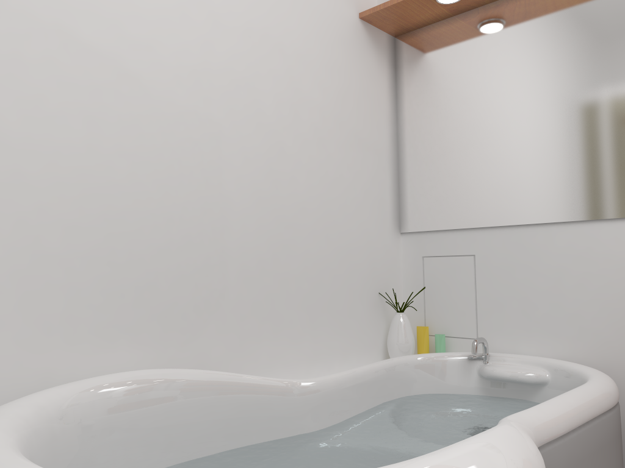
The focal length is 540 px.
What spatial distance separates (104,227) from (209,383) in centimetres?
48

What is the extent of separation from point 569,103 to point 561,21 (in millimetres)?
307

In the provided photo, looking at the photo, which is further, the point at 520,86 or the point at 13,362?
the point at 520,86

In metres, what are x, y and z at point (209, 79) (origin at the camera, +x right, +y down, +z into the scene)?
(-0.31, -0.47, 1.66)

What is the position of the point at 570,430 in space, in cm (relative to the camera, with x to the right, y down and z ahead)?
(59, 45, 124)

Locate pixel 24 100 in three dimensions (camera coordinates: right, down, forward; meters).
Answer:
(-0.67, -0.31, 1.26)

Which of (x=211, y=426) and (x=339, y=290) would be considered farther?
(x=339, y=290)

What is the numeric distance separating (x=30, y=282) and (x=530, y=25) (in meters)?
1.88

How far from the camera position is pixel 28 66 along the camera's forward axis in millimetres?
1267

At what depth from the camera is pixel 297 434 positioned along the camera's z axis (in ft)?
4.88

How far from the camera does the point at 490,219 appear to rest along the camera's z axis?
2.10 metres

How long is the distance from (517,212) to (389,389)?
2.68 feet

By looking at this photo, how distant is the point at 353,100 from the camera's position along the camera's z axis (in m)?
2.18

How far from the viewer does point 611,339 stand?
181cm

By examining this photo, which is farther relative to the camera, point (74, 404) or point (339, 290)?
point (339, 290)

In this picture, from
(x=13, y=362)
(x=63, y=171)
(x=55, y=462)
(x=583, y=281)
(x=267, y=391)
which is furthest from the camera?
(x=583, y=281)

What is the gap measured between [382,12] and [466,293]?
1.19m

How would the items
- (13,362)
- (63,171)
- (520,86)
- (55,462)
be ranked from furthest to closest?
(520,86), (63,171), (13,362), (55,462)

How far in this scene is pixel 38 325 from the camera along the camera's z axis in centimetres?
125

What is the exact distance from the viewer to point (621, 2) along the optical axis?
1.82 meters

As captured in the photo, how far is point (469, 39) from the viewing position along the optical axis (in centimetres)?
219

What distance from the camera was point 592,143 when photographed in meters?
1.86

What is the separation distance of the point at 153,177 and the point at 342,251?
2.75 feet
